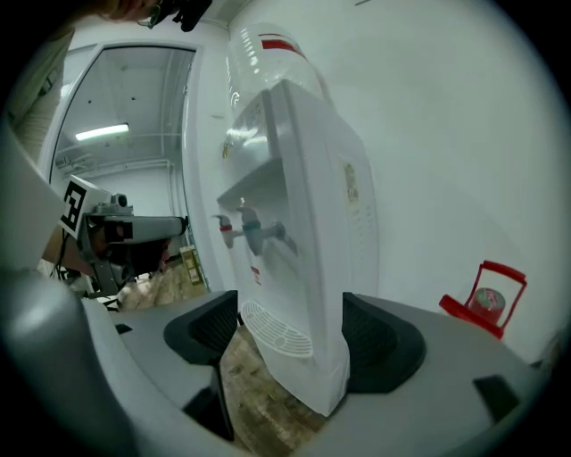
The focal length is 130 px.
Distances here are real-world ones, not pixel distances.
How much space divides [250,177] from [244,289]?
0.334 m

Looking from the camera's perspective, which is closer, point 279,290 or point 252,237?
point 252,237

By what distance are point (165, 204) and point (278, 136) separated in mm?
4552

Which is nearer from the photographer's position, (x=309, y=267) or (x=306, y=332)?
(x=309, y=267)

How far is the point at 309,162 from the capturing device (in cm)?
11.7

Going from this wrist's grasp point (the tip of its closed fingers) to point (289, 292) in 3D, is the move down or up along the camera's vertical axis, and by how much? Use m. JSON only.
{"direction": "down", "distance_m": 0.055}

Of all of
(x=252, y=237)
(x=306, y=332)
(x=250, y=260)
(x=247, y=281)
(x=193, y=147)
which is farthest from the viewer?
(x=193, y=147)

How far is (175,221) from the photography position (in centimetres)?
13.9

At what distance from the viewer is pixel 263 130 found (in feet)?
0.435

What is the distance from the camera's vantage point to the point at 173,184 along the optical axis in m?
3.181

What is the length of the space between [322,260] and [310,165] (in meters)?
0.091

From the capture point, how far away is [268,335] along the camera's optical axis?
23.2 cm

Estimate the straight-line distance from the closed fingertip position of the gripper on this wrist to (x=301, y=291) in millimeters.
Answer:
101

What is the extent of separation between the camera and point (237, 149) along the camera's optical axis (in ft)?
0.599

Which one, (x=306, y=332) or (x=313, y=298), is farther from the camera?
(x=306, y=332)

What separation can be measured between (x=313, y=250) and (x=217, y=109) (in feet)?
3.711

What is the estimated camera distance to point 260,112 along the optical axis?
0.131 meters

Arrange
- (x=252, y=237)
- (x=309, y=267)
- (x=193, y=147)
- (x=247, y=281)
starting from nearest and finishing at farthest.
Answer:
(x=309, y=267) < (x=252, y=237) < (x=247, y=281) < (x=193, y=147)

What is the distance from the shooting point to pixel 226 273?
757 mm

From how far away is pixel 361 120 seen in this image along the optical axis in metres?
0.277

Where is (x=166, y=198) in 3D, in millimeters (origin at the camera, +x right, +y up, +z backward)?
(-3445, 852, -3070)

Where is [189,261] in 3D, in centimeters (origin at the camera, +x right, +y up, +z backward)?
(-125.4, -43.6, -150.1)

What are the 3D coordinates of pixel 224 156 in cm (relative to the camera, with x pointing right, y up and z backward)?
(-11.7, 13.5, -22.4)

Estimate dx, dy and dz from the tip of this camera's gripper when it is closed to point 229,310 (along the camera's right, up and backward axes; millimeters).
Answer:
(-28, 2, 33)

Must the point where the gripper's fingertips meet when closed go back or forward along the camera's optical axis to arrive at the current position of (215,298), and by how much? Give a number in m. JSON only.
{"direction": "back", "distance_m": 0.038}

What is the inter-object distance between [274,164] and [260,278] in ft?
0.772

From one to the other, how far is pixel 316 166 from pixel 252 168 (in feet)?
0.269
